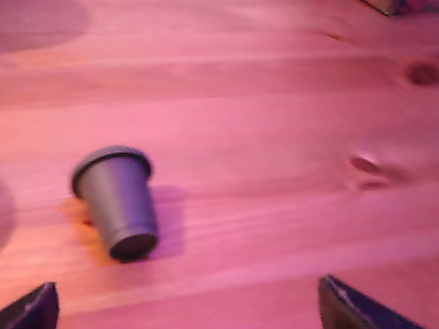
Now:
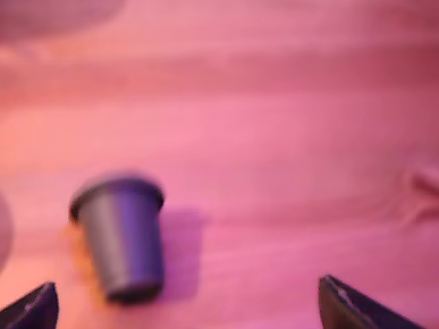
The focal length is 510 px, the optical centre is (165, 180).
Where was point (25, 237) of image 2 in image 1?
[26, 212]
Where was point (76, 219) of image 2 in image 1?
[75, 189]
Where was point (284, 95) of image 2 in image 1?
[239, 97]
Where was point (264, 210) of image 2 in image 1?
[233, 186]
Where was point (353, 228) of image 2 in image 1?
[307, 197]
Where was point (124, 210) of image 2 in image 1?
[121, 177]
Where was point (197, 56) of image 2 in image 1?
[161, 66]
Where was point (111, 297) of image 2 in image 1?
[113, 252]
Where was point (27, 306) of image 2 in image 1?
on the gripper
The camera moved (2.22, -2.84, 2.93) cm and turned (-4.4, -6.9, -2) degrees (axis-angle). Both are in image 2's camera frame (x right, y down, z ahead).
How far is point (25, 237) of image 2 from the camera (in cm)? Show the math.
Match in image 1: (26, 212)
Lens distortion: small
Without the rotation = (26, 212) rotated by (4.4, 6.9, 2) degrees = (90, 169)
Shift in y = 169 − 237 = -68 px
Pixels from centre = 169 − 180 = -11 px
Depth = (focal length × move down − pixels from centre × move ahead) ÷ shift = (510 × (-2.84) − (-11) × 2.93) ÷ (-68) = (-1448.4 − (-32.23)) ÷ (-68) = -1416.17 ÷ (-68) = 20.8 cm
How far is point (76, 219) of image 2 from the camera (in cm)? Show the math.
Match in image 1: (75, 189)
Lens distortion: small
Without the rotation = (75, 189) rotated by (4.4, 6.9, 2) degrees = (138, 148)
Shift in y = 148 − 219 = -71 px
Pixels from centre = 148 − 180 = -32 px
Depth = (focal length × move down − pixels from centre × move ahead) ÷ shift = (510 × (-2.84) − (-32) × 2.93) ÷ (-71) = (-1448.4 − (-93.76)) ÷ (-71) = -1354.64 ÷ (-71) = 19.1 cm
